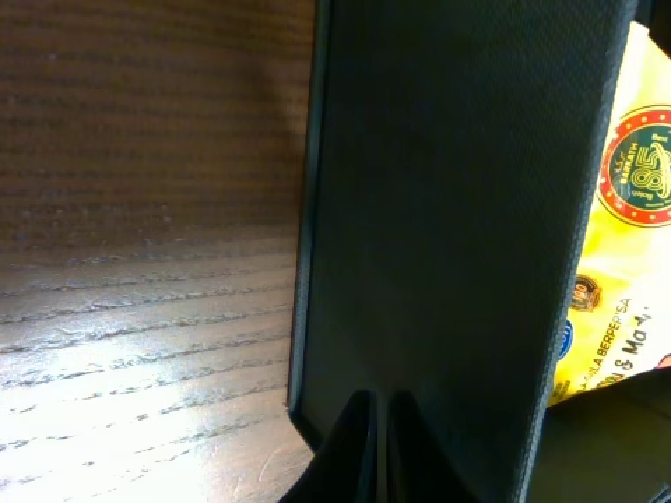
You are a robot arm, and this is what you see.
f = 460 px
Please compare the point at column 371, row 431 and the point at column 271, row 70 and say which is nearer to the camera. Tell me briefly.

Going with the point at column 371, row 431.

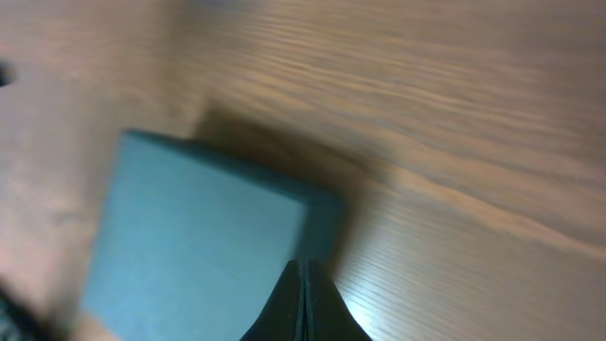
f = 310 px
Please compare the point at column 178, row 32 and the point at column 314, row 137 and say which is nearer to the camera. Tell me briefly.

Going with the point at column 314, row 137.

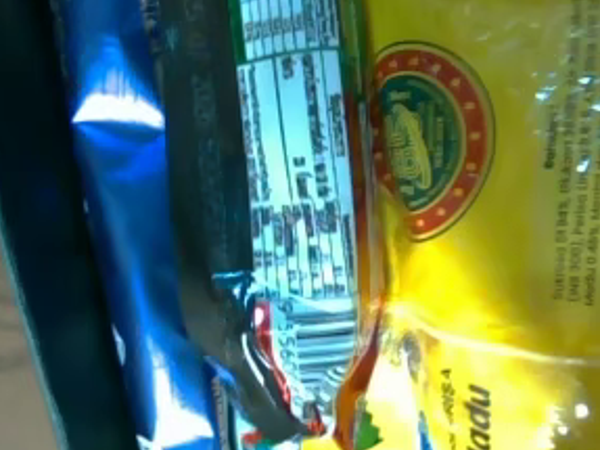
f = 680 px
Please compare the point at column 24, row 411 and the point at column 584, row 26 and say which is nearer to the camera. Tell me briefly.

Going with the point at column 584, row 26.

